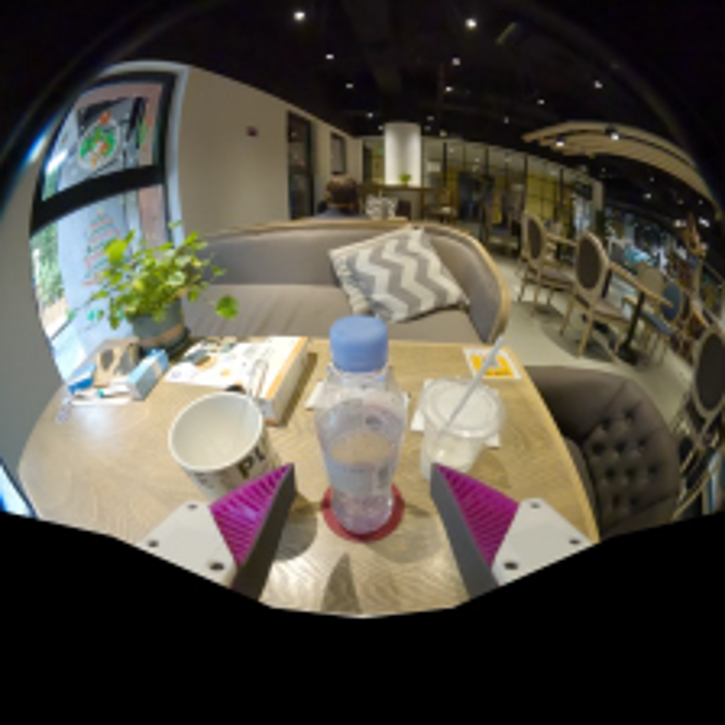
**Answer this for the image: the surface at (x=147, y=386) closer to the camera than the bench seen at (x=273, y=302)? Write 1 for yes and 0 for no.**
1

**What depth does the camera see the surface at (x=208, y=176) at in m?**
1.54 m

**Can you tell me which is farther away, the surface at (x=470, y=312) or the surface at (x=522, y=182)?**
the surface at (x=522, y=182)

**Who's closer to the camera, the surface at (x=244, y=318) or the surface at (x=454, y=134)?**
the surface at (x=244, y=318)

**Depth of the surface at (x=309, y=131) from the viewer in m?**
3.15 m

